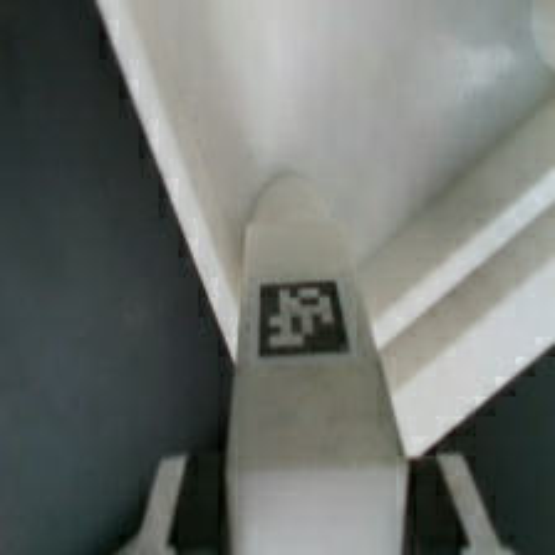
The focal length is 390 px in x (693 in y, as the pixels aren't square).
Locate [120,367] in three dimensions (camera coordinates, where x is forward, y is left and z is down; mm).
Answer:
(161, 66, 22)

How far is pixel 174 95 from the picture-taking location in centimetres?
12.9

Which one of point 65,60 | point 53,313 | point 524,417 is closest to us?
point 65,60

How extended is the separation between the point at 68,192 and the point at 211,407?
0.07 meters

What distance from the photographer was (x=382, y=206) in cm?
15.5

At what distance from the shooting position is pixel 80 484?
0.17 metres

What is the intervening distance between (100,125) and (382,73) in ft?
0.33

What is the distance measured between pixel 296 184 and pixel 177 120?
4.5cm

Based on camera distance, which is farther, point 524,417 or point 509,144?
point 524,417

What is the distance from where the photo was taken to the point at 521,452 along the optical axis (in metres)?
0.19

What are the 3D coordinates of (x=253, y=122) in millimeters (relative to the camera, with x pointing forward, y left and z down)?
(143, 10, -31)

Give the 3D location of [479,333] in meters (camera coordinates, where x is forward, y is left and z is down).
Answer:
(0.140, -0.071, 0.012)

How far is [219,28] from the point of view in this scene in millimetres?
134

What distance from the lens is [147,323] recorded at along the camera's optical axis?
0.518 feet

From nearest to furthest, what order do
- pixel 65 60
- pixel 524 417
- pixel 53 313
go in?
1. pixel 65 60
2. pixel 53 313
3. pixel 524 417

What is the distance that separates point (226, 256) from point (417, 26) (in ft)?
0.27

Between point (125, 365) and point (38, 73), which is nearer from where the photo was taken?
point (38, 73)

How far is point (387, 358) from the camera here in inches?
5.85

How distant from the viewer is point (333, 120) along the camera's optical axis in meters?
0.14

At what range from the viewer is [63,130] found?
13.7cm

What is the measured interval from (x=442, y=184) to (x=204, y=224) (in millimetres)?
95

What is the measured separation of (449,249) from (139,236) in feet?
0.37
